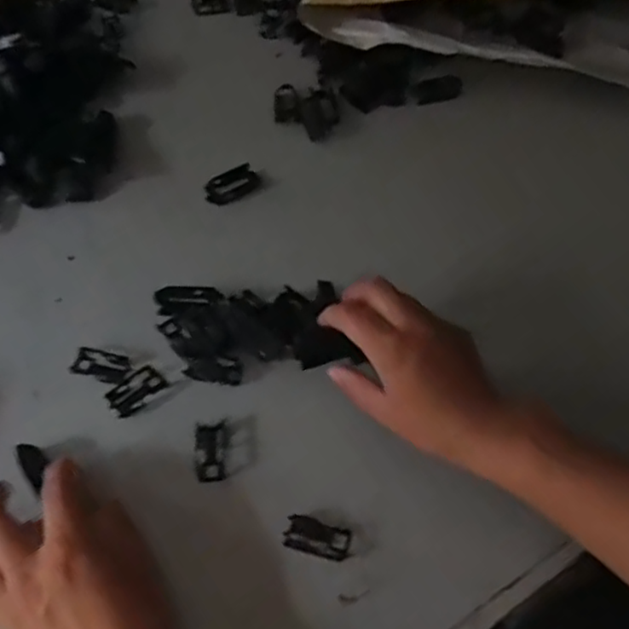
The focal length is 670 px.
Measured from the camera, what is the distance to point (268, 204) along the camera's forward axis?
22.74 inches

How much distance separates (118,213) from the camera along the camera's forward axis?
558mm

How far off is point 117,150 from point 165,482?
31.0 centimetres

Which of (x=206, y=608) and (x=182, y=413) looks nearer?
(x=206, y=608)

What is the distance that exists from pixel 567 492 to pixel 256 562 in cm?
18.7

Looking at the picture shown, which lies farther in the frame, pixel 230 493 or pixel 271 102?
pixel 271 102

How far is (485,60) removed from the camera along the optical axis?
0.656 meters

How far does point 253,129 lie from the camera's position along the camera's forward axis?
61.9 cm

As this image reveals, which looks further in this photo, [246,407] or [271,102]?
[271,102]

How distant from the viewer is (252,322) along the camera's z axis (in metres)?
0.491

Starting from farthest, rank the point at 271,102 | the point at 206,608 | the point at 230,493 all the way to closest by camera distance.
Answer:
1. the point at 271,102
2. the point at 230,493
3. the point at 206,608

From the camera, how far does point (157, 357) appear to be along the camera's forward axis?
483 millimetres

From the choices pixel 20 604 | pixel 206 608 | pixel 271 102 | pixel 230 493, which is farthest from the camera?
pixel 271 102

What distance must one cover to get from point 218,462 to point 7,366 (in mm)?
173

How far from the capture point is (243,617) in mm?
390

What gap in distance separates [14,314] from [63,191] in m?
0.122

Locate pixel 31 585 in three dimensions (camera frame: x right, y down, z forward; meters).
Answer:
(-0.148, 0.143, 0.353)

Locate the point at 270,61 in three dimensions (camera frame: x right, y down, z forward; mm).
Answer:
(-44, -255, 679)

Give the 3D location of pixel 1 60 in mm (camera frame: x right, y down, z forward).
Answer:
(-282, -229, 604)

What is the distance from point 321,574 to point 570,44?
588 millimetres

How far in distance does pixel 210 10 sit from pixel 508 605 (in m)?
0.650

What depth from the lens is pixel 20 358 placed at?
485 millimetres

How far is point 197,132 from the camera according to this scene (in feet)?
2.007
